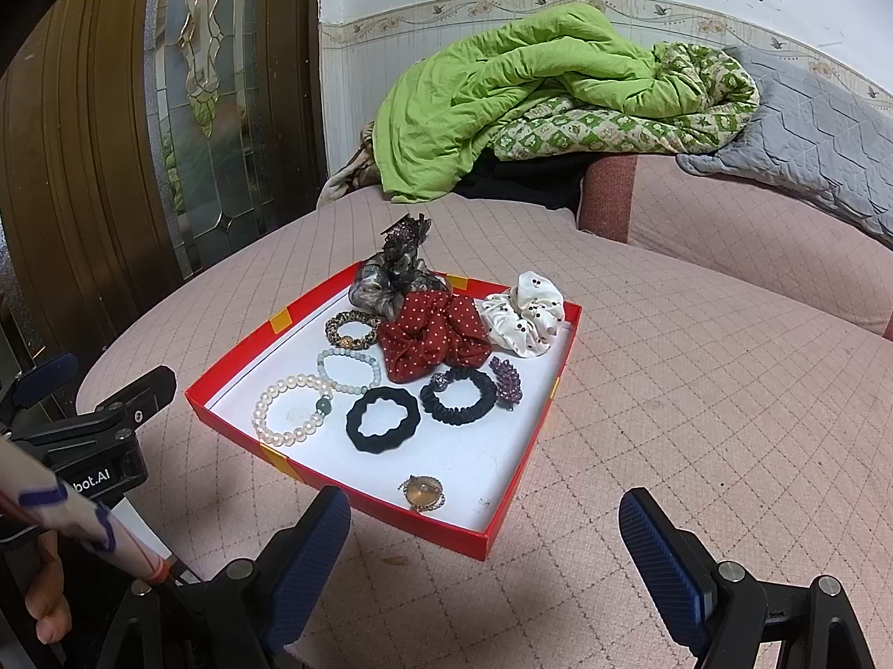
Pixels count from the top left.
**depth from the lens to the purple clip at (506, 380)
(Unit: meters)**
0.300 m

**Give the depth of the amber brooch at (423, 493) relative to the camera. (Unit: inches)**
8.7 in

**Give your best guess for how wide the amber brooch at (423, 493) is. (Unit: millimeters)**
23 mm

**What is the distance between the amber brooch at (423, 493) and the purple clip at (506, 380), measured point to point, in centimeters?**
11.8 cm

